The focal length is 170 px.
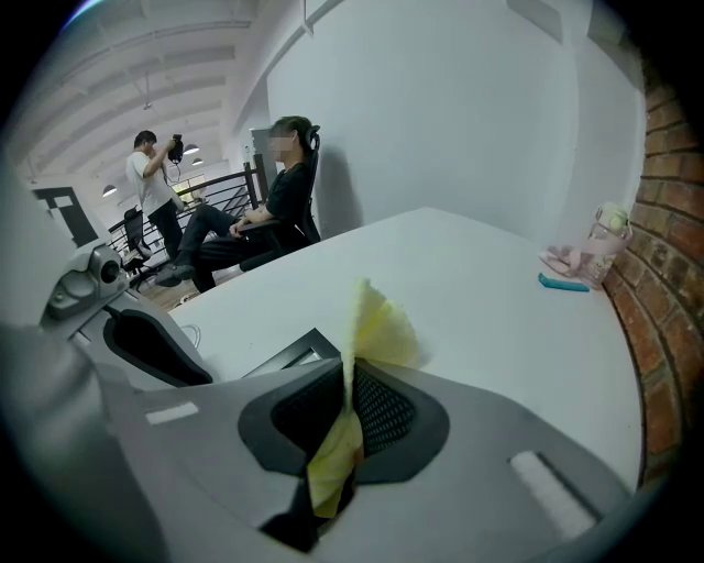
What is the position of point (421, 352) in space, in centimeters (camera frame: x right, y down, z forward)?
(6.5, 6.5, 13.2)

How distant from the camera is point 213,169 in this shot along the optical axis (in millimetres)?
2791

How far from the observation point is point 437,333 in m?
0.145

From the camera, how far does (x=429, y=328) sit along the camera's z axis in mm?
151

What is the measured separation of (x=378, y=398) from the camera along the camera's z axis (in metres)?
0.073

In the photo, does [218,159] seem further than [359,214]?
Yes

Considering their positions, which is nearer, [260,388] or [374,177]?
[260,388]

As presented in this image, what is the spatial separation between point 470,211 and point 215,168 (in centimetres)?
478.1

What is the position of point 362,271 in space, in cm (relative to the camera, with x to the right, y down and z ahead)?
(2.0, -1.1, 23.5)

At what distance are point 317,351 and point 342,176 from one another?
3.788ft

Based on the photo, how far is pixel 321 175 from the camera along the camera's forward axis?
46.45 inches

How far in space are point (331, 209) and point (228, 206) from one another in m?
3.177

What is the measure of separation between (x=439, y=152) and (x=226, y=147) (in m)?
4.708

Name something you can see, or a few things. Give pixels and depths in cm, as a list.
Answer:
- limp yellow cloth (380,331): 10.7 cm

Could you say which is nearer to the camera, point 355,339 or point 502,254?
point 355,339

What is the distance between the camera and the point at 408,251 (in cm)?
27.7

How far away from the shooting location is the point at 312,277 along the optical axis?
0.751 ft

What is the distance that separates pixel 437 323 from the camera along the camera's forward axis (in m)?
0.155
